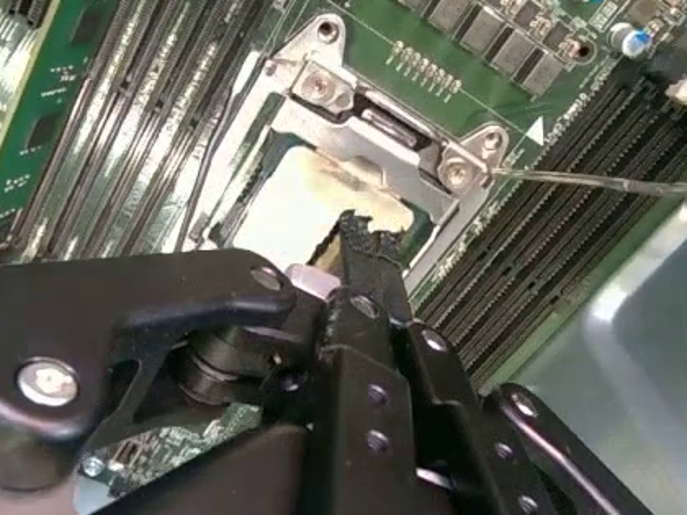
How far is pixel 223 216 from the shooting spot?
19.3 centimetres

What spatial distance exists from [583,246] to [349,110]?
0.086 metres

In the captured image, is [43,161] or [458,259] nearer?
[43,161]

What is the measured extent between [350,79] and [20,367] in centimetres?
12.9

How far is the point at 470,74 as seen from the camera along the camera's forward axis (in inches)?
7.12

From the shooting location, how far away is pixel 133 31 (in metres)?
0.168

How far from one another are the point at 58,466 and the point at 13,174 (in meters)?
0.120

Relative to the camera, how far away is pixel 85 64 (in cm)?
16.7

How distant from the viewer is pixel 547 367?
0.730 feet

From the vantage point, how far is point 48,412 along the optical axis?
6.4 centimetres

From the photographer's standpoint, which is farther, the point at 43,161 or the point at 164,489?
the point at 43,161

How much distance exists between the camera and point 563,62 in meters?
0.181

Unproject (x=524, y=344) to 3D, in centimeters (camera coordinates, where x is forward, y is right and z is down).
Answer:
(22.4, 6.2, 3.0)

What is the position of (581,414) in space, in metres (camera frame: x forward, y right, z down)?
(0.199, 0.073, 0.048)

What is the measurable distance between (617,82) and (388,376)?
127 mm

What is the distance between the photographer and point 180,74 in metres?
0.175

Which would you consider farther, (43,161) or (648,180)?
(648,180)

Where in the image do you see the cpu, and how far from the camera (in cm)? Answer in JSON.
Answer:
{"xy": [291, 201], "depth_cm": 18.8}
